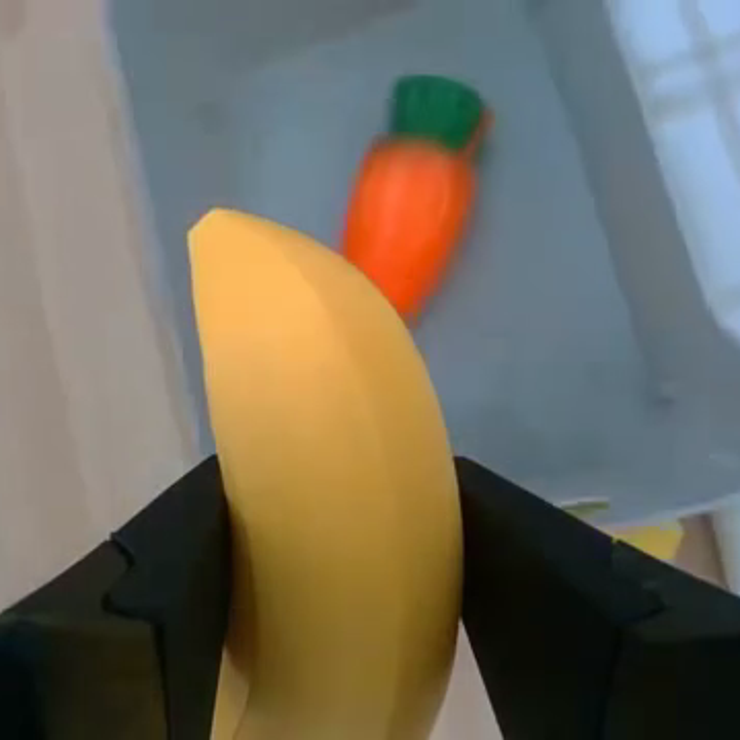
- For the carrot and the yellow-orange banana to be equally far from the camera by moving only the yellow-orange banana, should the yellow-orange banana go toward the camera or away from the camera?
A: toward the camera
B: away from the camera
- B
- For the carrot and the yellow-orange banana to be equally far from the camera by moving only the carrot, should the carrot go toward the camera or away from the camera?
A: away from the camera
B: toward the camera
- B
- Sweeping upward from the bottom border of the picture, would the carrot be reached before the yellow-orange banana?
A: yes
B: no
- B
